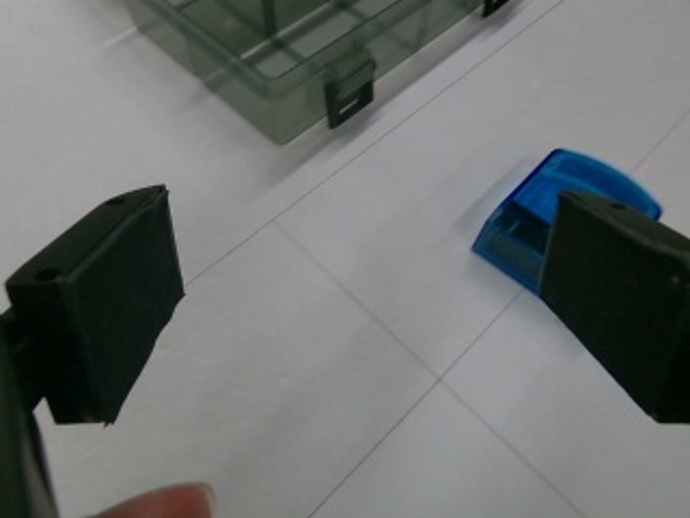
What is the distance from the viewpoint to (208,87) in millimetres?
234

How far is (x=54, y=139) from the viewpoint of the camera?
8.61 inches

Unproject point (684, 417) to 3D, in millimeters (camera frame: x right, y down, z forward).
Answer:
(54, 25, 76)

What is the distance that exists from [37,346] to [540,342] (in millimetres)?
162

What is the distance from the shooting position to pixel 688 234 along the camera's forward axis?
0.20 meters

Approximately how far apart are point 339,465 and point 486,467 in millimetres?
49

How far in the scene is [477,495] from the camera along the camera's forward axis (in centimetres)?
15.2

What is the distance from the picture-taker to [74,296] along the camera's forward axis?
66 mm

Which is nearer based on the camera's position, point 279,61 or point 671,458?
point 671,458

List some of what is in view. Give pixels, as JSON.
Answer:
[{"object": "blue case", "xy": [548, 184]}]

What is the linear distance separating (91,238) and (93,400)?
0.085ft

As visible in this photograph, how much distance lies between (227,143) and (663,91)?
0.725ft

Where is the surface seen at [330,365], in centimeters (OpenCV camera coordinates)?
(-0.5, 3.9, 17.1)

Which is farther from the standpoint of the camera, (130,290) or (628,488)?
(628,488)

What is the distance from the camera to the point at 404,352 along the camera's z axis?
0.17 meters

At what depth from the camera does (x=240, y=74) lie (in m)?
0.19

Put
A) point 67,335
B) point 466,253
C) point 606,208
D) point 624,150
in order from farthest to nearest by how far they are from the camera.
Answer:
point 624,150
point 466,253
point 606,208
point 67,335

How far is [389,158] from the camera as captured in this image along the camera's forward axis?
21.7cm
